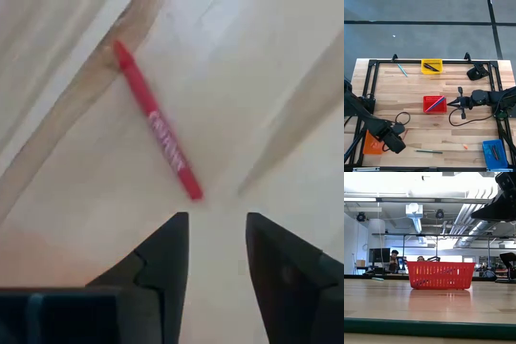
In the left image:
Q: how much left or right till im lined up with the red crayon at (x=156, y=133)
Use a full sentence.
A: The lateral offset of the red crayon at (x=156, y=133) from the gripper fingertips is 0.03 meters to the left.
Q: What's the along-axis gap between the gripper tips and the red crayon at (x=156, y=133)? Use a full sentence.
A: The axial distance from the jaws to the red crayon at (x=156, y=133) is 0.06 meters.
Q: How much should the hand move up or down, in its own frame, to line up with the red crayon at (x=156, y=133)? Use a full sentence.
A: Measured in the wrist cam image, the red crayon at (x=156, y=133)'s vertical distance from the end effector's aim line is 0.02 meters up.
